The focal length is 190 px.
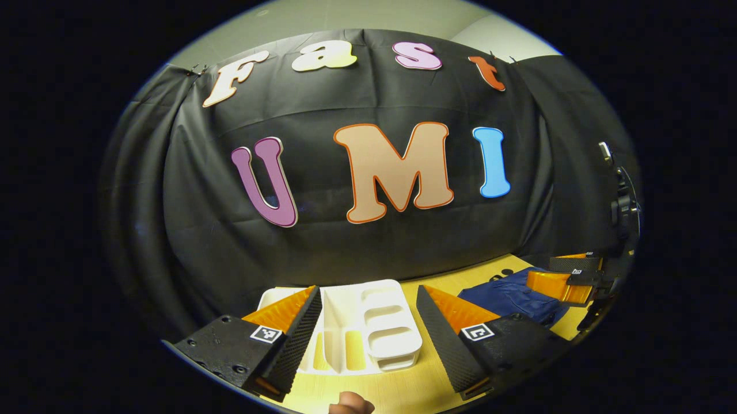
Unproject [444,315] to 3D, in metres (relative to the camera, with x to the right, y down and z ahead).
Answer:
(0.045, 0.071, 0.085)

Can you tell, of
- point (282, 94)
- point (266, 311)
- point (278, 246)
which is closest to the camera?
point (266, 311)

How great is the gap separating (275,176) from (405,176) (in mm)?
329

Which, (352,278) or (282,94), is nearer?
(282,94)

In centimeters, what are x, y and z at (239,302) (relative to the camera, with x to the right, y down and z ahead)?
(-45.3, 37.5, 45.2)

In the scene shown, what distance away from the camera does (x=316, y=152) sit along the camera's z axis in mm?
407

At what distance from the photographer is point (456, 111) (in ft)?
1.27

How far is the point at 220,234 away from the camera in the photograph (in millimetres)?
441

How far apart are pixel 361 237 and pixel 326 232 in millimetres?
95

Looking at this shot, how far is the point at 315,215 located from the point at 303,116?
29.1 centimetres

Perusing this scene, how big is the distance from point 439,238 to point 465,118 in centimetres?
39.6

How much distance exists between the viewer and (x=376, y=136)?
1.304 feet

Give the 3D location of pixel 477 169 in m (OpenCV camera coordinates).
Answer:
(0.298, -0.125, 0.431)

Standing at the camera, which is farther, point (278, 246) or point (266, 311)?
point (278, 246)

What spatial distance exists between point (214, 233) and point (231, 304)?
0.30 meters

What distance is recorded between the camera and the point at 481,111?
1.285 feet

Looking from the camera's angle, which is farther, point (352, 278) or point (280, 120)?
point (352, 278)

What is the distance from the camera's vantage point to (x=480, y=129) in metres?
0.40

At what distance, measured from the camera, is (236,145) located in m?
0.38

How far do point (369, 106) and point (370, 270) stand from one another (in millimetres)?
511

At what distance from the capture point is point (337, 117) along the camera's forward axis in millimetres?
384

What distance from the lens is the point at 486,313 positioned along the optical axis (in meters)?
0.07

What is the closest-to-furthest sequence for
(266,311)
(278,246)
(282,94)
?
1. (266,311)
2. (282,94)
3. (278,246)
